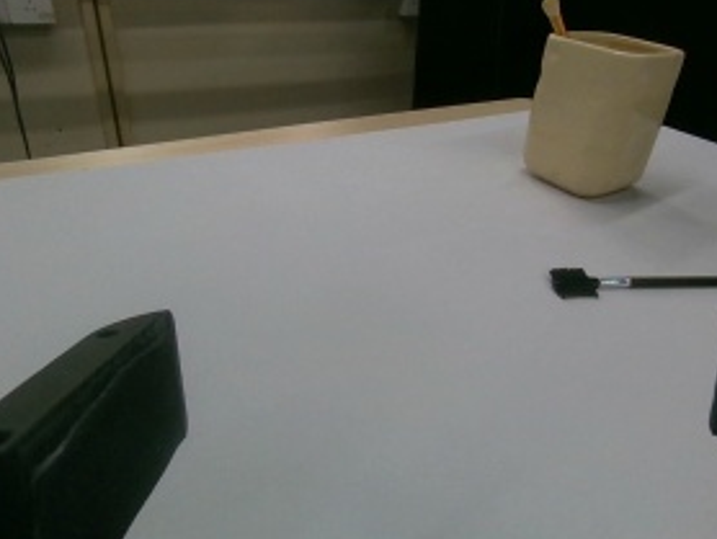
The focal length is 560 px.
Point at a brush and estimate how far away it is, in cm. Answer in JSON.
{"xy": [571, 284], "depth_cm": 32.6}
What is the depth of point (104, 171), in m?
0.408
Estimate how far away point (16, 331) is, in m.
0.255
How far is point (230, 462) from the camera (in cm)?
20.5
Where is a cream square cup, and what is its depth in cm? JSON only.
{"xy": [609, 73], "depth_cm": 39.0}
